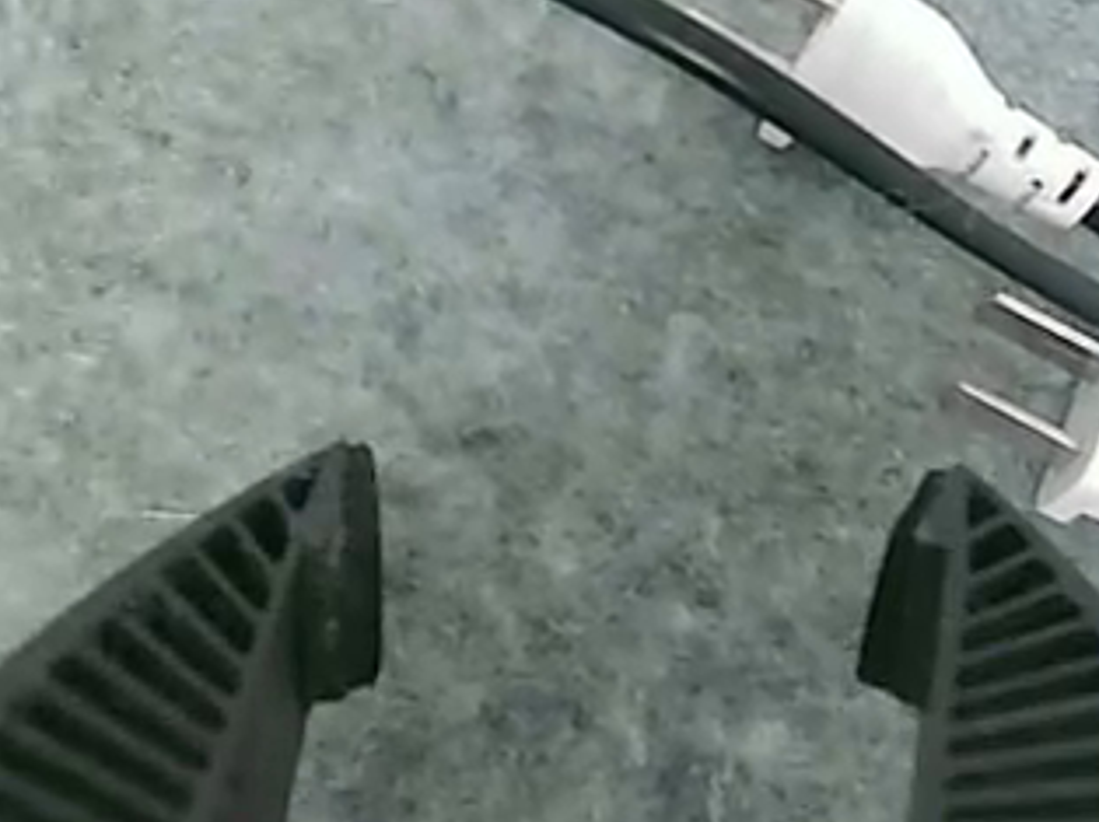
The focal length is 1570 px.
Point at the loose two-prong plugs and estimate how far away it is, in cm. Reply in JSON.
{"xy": [911, 78], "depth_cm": 18.1}
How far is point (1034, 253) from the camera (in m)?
0.176
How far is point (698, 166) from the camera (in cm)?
19.0
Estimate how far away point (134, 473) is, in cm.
16.5
